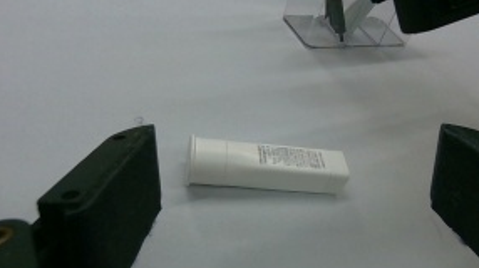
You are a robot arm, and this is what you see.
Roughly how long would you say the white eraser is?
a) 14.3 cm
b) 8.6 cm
b

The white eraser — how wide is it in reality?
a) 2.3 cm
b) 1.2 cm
a

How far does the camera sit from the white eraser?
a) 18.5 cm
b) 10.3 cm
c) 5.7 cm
a

